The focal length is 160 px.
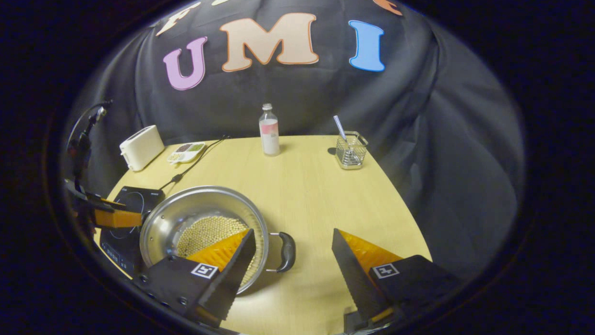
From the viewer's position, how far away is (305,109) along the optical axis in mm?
608

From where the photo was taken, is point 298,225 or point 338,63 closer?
point 298,225

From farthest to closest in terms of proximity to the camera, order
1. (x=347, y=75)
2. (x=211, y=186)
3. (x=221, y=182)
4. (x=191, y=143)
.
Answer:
(x=191, y=143), (x=347, y=75), (x=221, y=182), (x=211, y=186)

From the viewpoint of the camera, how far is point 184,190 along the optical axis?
269 mm

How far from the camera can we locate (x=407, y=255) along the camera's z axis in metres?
0.201

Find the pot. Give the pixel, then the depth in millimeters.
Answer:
[179, 218], 251 millimeters

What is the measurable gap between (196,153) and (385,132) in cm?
87.9

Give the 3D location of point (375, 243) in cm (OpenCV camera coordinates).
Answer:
(15.5, 17.1, 24.2)

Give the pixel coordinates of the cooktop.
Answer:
(131, 197)

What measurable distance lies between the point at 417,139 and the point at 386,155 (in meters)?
0.214

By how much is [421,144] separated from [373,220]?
2.048 feet

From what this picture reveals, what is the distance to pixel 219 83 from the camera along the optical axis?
0.503 m

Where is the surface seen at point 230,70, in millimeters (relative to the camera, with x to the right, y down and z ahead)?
(-270, -451, 464)

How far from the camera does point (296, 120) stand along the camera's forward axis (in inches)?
25.41

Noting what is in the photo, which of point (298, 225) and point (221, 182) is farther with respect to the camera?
point (221, 182)

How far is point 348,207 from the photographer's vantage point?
33.3cm

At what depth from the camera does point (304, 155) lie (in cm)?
52.7

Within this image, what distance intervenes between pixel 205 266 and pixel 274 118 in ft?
1.604

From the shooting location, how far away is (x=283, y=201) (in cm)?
35.2
